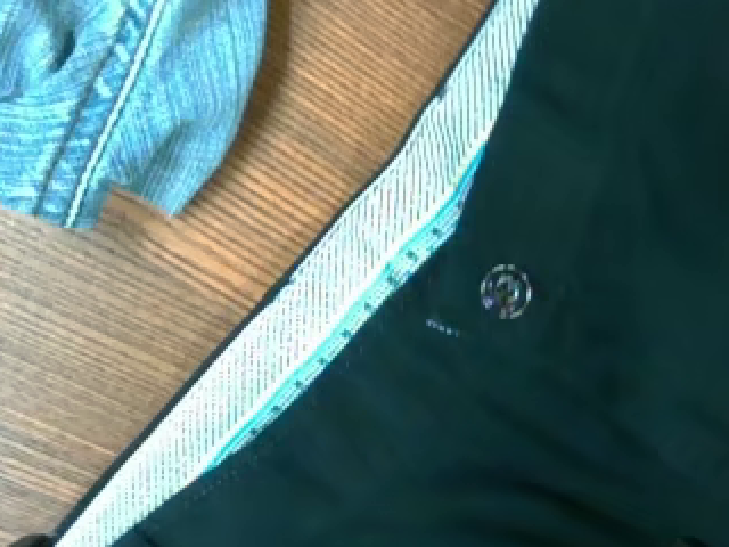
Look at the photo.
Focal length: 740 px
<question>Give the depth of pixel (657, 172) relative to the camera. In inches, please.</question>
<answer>~8.7 inches</answer>
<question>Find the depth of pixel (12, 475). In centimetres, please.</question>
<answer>~21.3 centimetres</answer>
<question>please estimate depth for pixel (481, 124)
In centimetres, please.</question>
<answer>~21.4 centimetres</answer>
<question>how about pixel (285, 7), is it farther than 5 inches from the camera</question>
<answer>yes</answer>
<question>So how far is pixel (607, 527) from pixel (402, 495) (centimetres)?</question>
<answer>~6.9 centimetres</answer>
